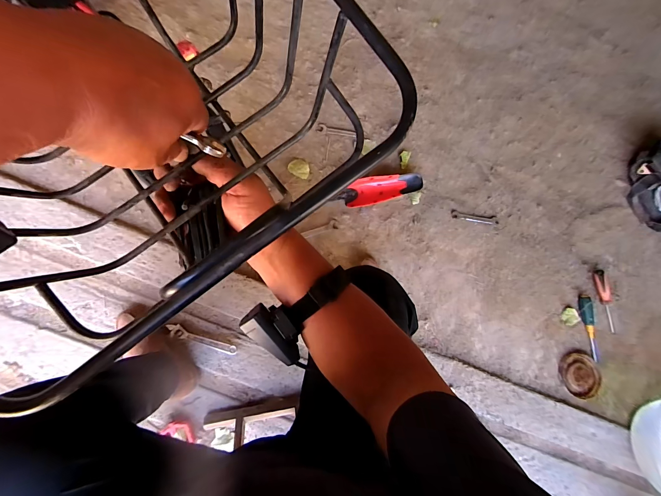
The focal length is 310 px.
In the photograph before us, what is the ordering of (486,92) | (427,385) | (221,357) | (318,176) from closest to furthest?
(427,385), (221,357), (318,176), (486,92)

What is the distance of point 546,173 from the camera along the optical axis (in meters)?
0.994

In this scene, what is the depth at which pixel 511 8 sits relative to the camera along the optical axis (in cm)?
105.5

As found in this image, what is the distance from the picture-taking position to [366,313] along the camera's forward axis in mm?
321

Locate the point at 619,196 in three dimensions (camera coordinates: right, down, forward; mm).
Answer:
(907, -163, 963)

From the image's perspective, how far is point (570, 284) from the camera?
90.8 cm

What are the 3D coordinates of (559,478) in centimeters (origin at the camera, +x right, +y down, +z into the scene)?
(60.5, 60.7, 80.9)

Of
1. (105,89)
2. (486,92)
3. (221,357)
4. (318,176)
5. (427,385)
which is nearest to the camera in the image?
(105,89)

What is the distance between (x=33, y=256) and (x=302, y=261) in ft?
2.871

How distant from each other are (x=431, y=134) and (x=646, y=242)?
2.281ft

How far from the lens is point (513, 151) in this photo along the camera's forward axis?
997 millimetres

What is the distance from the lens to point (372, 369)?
293 millimetres

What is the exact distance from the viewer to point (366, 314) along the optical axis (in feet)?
1.048

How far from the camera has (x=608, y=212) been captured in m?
0.958

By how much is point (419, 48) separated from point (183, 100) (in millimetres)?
1052

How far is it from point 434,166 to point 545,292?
1.613 feet

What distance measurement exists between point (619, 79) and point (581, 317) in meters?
0.864

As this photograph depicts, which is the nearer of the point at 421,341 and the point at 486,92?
the point at 421,341

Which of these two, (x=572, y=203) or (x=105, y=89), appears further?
(x=572, y=203)

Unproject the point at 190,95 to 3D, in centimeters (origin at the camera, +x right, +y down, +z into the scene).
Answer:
(-8.9, -9.7, 19.5)

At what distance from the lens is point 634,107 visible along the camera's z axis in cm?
100.9

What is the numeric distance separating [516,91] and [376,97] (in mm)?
490

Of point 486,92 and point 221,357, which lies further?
point 486,92
